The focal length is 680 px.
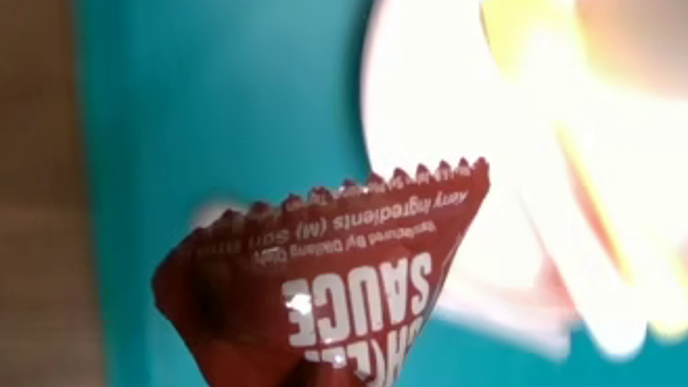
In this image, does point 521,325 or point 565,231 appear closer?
point 565,231

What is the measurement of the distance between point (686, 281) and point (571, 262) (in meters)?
0.050

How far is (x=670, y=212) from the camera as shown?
0.292 m

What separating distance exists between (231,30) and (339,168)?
67 mm

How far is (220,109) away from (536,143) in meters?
0.121

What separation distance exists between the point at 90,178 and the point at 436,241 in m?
0.196

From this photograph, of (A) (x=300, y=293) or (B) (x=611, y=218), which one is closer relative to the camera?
(A) (x=300, y=293)

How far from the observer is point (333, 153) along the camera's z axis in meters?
0.264

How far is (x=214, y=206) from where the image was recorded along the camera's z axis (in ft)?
0.856

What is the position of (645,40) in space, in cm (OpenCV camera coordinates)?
(9.9, -5.1, 23.1)

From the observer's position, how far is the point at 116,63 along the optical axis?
23.9 centimetres

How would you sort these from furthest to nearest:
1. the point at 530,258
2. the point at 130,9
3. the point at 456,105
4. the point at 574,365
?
the point at 574,365
the point at 530,258
the point at 456,105
the point at 130,9

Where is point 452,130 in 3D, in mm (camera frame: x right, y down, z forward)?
(41, -24, 263)

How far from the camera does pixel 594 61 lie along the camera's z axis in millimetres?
256

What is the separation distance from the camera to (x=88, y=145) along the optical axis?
0.810 feet

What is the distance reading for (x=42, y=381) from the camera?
271 millimetres

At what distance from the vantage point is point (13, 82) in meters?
0.237

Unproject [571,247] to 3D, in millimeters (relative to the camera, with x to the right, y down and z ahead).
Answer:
(88, 21, 270)

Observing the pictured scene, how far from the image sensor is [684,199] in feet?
0.960

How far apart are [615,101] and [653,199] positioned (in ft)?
0.158

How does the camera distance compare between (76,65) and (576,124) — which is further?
(576,124)

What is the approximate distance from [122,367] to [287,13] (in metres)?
0.156

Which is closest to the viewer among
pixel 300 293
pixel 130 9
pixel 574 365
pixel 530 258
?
pixel 300 293
